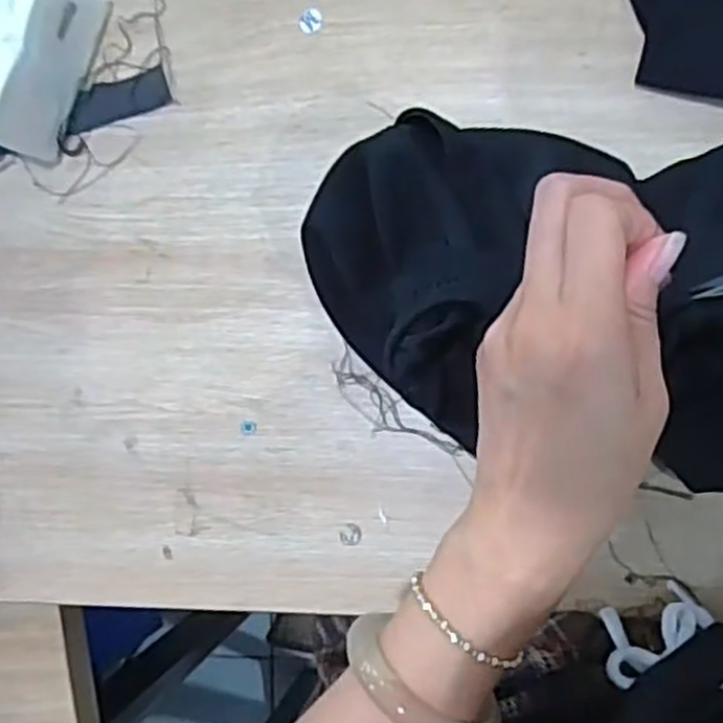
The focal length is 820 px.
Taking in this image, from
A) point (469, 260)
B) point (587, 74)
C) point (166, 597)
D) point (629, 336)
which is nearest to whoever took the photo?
point (629, 336)

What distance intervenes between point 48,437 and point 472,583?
0.27 meters

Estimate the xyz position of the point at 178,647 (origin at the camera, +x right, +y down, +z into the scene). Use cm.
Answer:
(-16.8, 26.6, 75.0)

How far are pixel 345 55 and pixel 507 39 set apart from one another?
80mm

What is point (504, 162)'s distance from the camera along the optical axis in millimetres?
374

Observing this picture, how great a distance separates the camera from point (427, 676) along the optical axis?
0.28 m

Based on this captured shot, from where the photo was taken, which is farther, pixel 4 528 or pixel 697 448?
pixel 4 528

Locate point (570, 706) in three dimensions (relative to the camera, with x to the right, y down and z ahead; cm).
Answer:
(9.2, 15.2, 33.8)

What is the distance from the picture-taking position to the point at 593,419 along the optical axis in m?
0.26

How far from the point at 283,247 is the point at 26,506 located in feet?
0.66

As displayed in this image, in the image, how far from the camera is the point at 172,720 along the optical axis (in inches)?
38.63

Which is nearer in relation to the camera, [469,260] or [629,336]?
[629,336]

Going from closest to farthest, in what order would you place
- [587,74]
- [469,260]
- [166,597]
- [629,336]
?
[629,336]
[469,260]
[587,74]
[166,597]

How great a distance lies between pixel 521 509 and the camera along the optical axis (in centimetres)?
27.8

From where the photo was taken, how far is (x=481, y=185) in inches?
14.46

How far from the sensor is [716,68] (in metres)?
0.38

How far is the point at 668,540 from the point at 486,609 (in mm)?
157

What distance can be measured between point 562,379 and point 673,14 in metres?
0.21

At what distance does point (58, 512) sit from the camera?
17.95 inches

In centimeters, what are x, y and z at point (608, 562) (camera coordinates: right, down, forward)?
(12.6, 10.2, 39.7)

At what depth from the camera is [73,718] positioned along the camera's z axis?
499 mm

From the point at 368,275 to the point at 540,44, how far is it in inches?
5.56

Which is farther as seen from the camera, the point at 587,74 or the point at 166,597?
the point at 166,597
